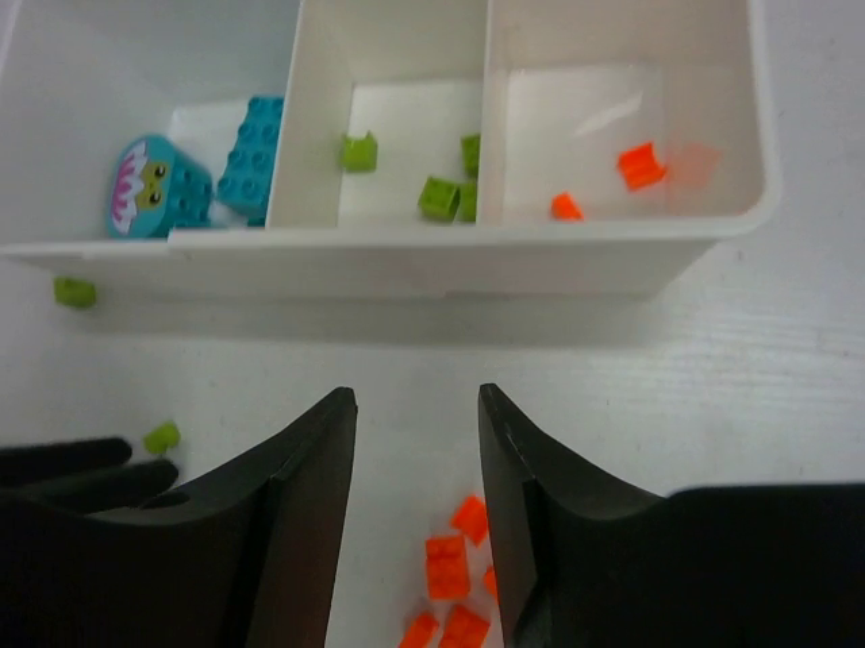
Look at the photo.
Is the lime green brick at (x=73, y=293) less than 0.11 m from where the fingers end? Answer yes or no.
no
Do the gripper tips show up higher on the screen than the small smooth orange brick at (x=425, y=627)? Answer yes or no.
Yes.
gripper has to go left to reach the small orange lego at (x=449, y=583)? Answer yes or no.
no
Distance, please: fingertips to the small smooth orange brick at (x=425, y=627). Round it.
About 13 cm.
